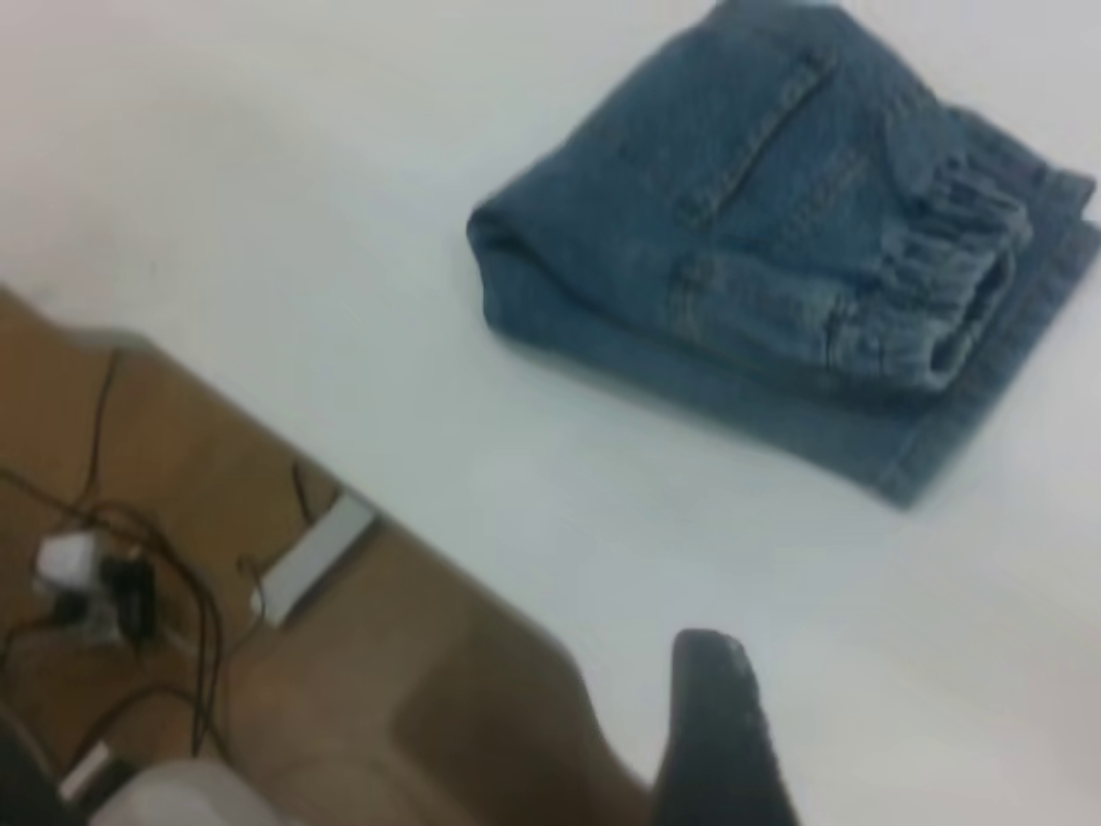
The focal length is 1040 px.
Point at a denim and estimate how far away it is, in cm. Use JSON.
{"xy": [775, 236], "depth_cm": 52.0}
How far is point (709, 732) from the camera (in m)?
0.10
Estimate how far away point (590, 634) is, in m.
0.46
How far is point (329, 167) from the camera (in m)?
0.63
